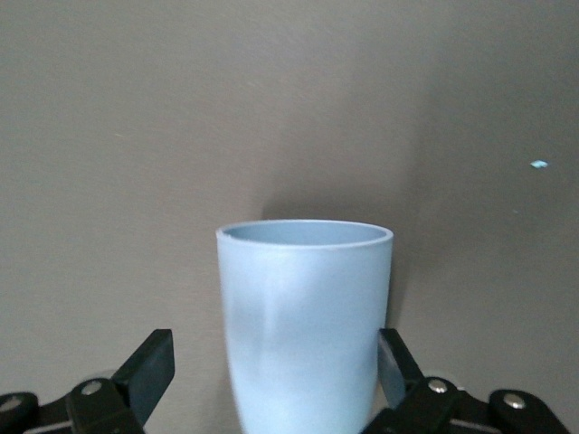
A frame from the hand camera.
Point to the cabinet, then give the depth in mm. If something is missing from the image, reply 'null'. null
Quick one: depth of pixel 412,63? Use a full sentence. In camera coordinates, pixel 412,63 has a depth of 189 millimeters.
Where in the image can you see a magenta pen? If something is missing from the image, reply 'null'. null
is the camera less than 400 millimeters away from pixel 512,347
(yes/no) yes
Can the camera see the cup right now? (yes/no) yes
